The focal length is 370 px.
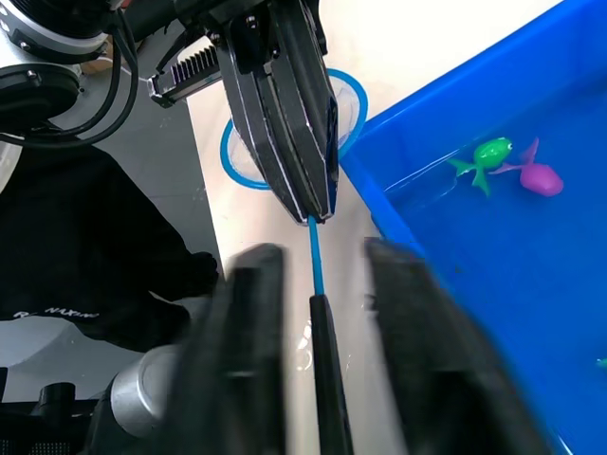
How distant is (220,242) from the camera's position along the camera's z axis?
1.111 feet

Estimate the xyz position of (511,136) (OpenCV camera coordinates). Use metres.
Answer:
(0.140, -0.059, 0.250)

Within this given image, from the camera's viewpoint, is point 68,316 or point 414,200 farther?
point 68,316

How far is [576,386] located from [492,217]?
10.0 cm

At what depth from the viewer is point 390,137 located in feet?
0.750

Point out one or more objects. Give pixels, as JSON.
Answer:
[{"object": "net", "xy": [315, 254]}]

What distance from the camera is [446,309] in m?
0.068

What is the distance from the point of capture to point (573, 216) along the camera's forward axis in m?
0.217

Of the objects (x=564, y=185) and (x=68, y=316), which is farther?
(x=68, y=316)

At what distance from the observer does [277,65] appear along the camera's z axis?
127 mm

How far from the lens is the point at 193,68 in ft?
0.649

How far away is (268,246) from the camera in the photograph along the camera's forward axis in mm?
94

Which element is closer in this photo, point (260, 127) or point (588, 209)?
point (260, 127)

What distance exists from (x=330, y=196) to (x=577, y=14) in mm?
209

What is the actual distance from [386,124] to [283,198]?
12.1cm

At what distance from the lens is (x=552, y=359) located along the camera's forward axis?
18.7 cm

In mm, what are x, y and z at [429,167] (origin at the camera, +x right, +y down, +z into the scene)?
(87, -40, 258)

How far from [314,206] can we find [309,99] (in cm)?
3.6
